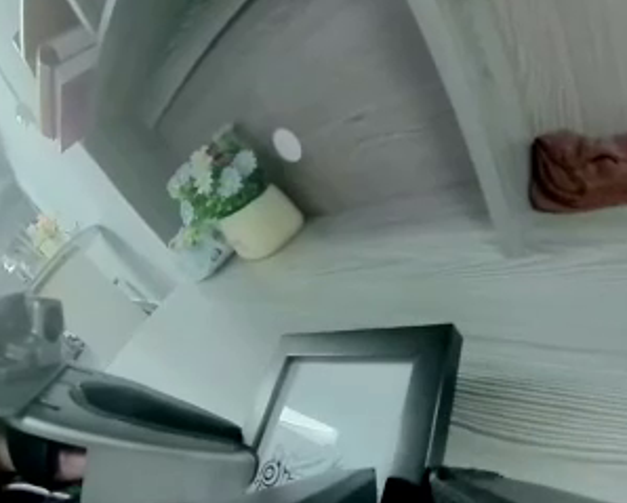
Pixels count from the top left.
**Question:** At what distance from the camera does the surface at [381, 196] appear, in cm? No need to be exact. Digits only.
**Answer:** 41

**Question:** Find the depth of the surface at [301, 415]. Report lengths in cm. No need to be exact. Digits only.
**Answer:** 14

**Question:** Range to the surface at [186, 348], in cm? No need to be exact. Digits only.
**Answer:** 42

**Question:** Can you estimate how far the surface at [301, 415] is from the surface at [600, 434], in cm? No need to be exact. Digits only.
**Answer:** 14

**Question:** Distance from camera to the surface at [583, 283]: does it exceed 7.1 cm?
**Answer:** yep

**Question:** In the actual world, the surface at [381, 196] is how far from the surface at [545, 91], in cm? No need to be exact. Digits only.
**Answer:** 23

